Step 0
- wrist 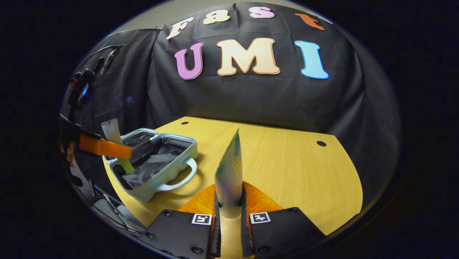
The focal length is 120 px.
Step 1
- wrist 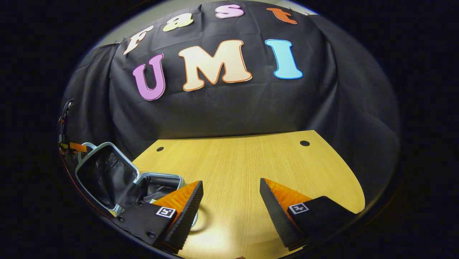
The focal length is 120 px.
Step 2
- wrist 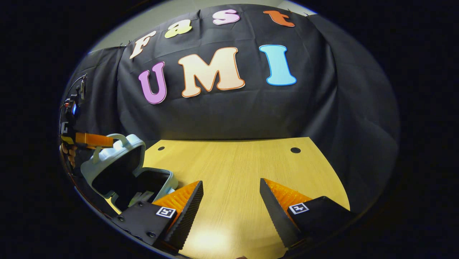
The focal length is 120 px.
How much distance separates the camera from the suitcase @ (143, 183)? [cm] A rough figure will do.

38

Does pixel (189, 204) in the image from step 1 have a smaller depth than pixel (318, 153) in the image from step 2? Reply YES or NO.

YES

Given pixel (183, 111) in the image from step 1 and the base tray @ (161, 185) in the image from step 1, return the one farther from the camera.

pixel (183, 111) in the image from step 1

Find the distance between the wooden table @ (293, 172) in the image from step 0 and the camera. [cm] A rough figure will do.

30

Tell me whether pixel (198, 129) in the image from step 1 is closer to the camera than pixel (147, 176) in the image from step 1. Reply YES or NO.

NO

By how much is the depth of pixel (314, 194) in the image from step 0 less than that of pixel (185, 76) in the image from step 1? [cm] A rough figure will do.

30

